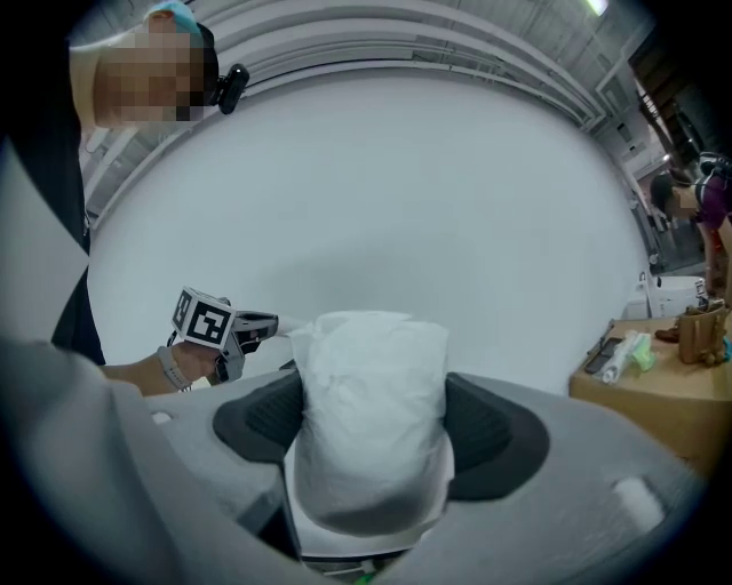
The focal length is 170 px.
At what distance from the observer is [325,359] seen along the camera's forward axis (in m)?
0.075

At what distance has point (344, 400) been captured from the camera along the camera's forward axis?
0.223 feet

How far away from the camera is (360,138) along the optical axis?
0.536 metres

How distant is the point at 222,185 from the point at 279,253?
44.6cm

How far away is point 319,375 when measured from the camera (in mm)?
73

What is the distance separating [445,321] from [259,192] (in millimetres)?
727

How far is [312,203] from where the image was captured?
488mm

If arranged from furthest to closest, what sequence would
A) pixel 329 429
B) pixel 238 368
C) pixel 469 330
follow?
1. pixel 469 330
2. pixel 238 368
3. pixel 329 429

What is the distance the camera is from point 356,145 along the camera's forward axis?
530mm

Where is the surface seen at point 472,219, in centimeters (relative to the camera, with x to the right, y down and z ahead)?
(34.1, -22.7, 49.1)

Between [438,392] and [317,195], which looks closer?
[438,392]

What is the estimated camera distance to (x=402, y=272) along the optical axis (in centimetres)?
46.1

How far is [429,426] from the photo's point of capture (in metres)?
0.068

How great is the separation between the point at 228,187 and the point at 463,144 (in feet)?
3.194

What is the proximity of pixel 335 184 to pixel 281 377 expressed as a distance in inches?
22.66

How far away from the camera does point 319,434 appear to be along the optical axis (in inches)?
2.62

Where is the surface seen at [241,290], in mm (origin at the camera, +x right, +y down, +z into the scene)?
(-374, 4, 445)

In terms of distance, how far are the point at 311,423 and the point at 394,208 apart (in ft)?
1.750

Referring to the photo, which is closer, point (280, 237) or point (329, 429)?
point (329, 429)

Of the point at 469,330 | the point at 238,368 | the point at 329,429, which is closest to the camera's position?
the point at 329,429

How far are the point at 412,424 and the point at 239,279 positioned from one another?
0.567m

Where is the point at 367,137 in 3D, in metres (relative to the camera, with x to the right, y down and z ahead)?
(-0.002, -0.585, 0.538)
